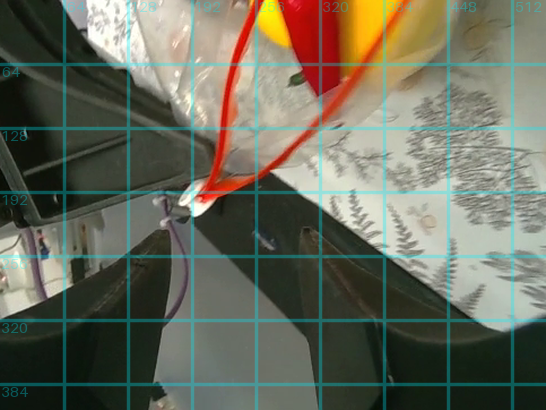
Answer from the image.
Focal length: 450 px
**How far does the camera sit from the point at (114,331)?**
about 3.1 inches

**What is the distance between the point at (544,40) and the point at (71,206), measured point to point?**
about 8.5 inches

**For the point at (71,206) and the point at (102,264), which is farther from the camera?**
the point at (102,264)

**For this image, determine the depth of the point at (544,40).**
about 7.7 inches

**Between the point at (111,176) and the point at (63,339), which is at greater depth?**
the point at (111,176)

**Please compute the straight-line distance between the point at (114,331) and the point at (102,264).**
about 32.7 inches

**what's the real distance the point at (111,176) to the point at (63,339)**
about 5.0 inches

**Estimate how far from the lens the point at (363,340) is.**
about 2.9 inches

